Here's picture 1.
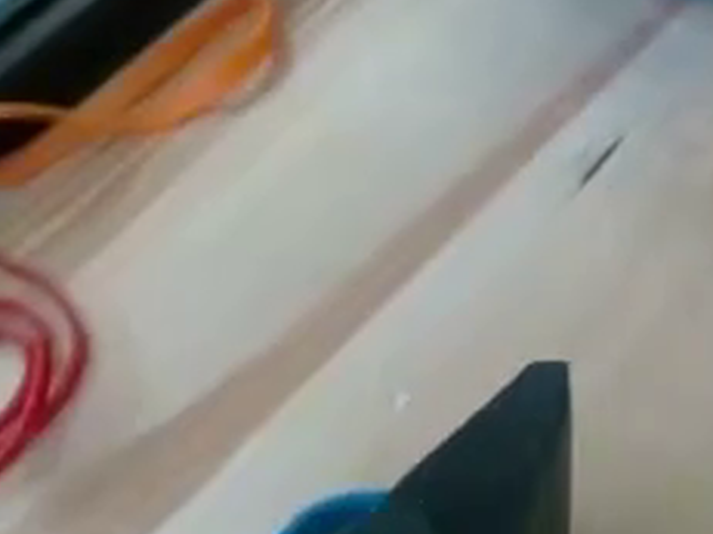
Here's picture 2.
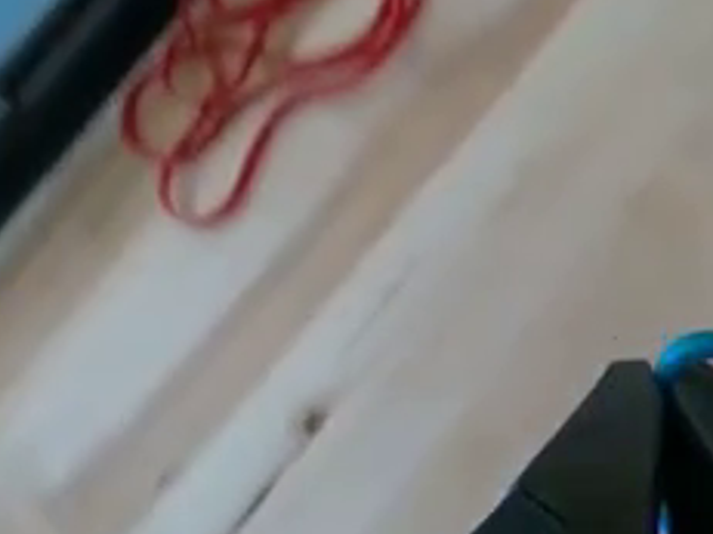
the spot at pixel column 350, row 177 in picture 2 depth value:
25.2 cm
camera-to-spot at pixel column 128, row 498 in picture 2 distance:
25.9 cm
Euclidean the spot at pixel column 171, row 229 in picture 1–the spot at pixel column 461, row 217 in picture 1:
6.3 cm
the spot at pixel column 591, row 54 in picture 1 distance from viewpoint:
21.2 cm
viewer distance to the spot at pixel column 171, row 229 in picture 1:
22.5 cm
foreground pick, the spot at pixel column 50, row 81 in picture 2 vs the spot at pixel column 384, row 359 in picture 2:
the spot at pixel column 384, row 359 in picture 2
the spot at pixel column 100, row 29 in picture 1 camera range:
24.4 cm
